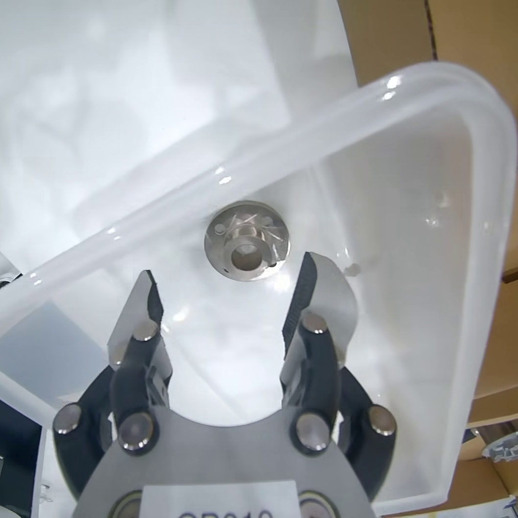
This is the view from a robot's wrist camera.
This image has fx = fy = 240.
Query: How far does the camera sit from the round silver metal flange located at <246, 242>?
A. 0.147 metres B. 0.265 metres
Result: A
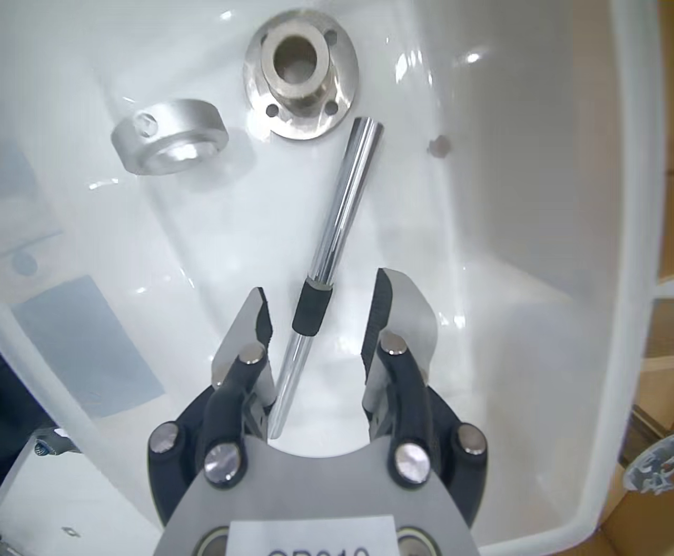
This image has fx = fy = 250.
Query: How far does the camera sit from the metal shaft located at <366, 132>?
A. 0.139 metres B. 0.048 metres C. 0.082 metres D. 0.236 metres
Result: A
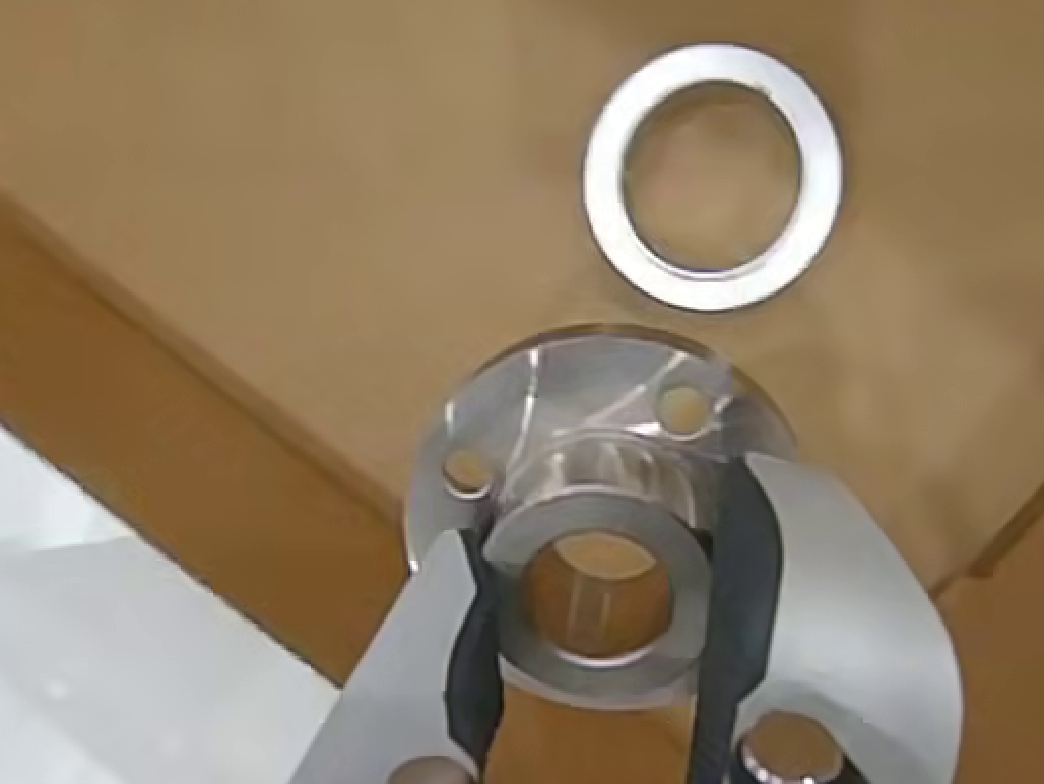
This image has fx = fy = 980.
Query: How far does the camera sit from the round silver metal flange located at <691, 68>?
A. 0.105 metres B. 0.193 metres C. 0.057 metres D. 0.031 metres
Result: B
